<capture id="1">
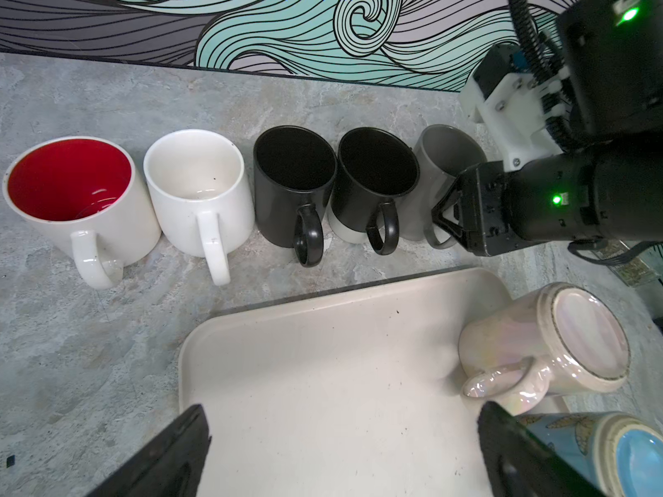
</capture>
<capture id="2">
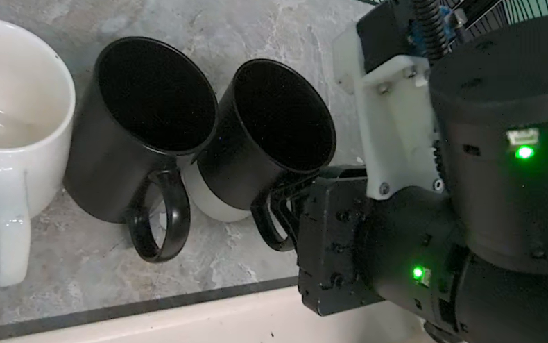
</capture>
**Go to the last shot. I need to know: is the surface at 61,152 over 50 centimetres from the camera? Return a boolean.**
false

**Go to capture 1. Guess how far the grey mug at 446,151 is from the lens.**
33.3 centimetres

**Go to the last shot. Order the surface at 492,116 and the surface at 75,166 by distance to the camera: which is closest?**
the surface at 492,116

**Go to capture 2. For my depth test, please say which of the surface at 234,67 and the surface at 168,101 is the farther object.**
the surface at 234,67

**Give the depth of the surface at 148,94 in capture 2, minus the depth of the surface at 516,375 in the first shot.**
9.9 centimetres

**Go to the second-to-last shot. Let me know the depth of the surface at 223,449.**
22.7 centimetres

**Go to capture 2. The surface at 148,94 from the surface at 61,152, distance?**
8.6 centimetres

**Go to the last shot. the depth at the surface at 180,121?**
32.4 centimetres

